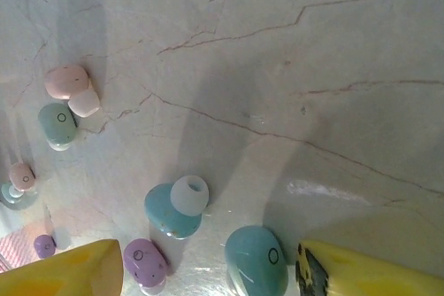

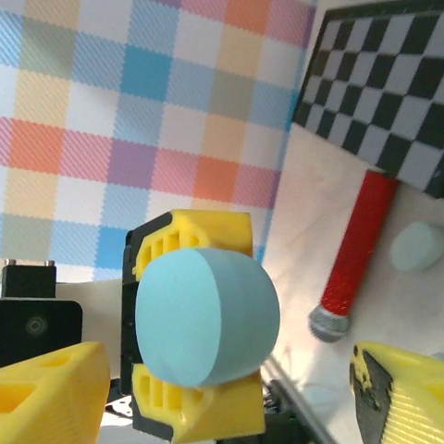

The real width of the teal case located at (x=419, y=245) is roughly 6.2 centimetres.
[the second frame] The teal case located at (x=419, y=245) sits 36.5 centimetres from the camera.
